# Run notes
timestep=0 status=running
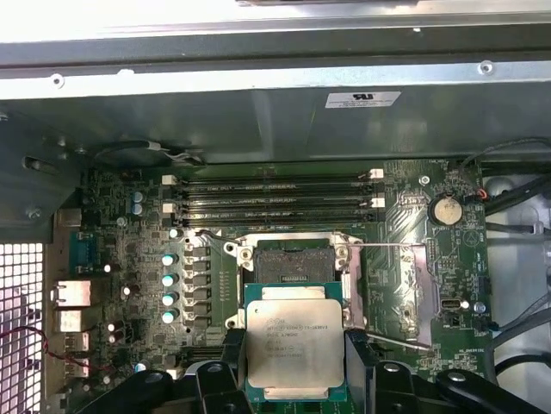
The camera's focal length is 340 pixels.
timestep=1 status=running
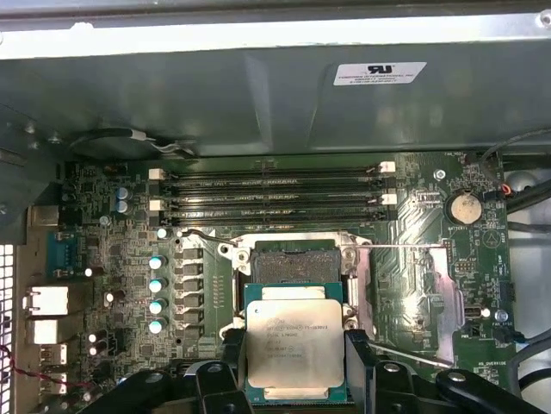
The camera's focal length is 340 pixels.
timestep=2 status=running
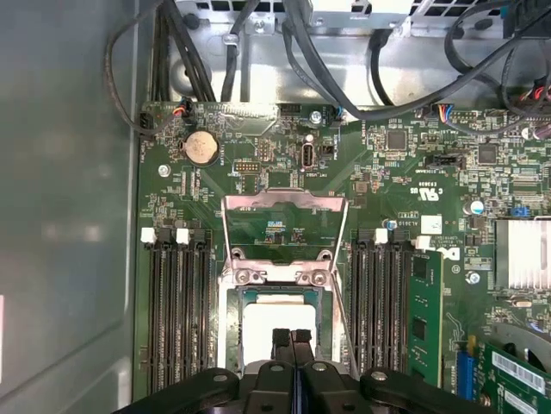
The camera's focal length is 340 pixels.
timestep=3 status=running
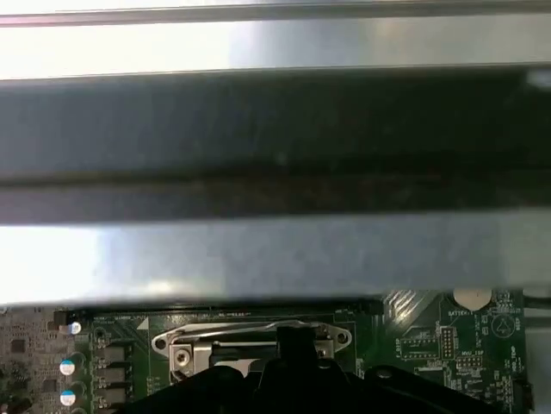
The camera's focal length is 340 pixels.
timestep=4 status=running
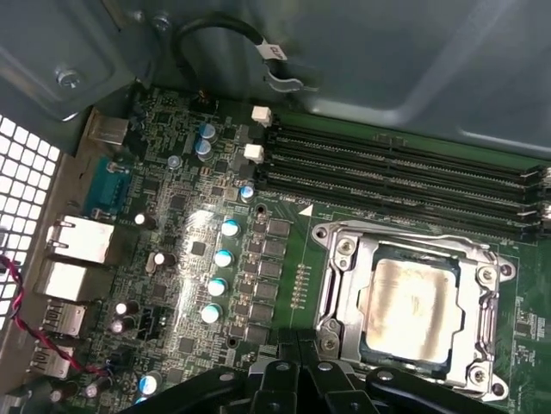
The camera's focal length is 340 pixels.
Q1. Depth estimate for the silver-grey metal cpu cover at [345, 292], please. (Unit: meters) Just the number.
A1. 0.162

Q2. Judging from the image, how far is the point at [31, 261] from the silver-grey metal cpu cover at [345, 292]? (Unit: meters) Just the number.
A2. 0.135

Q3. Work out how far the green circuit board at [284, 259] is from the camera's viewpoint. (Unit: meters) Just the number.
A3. 0.170

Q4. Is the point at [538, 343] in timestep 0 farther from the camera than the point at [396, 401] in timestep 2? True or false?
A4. true

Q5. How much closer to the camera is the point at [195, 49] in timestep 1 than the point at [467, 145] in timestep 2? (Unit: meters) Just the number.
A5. 0.131

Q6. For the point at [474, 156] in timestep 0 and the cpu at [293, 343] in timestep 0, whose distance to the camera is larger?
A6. point at [474, 156] in timestep 0

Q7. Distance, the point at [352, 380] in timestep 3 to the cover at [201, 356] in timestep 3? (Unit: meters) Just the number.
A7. 0.090

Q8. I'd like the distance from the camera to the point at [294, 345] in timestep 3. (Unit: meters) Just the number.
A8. 0.131

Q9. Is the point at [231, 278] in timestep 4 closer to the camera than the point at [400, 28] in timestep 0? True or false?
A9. false

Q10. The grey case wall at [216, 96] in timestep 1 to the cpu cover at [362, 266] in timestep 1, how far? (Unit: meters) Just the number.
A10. 0.137

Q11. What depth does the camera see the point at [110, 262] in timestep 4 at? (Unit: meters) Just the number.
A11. 0.149

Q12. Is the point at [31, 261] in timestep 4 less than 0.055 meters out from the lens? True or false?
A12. false

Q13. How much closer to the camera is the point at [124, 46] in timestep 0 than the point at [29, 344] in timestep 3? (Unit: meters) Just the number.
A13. 0.067

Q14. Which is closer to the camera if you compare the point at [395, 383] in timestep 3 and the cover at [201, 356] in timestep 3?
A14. point at [395, 383] in timestep 3

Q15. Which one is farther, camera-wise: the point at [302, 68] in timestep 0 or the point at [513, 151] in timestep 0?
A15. point at [513, 151] in timestep 0

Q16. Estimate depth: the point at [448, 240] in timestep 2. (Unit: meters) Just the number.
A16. 0.214

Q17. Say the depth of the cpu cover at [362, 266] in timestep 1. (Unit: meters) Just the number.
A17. 0.216

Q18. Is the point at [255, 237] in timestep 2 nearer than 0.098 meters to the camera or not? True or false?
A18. false

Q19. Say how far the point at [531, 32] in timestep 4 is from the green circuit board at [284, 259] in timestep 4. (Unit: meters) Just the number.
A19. 0.128

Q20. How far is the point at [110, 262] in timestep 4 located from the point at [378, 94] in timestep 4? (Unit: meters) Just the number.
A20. 0.146

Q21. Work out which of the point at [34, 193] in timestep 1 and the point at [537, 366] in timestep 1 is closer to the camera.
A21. point at [34, 193] in timestep 1

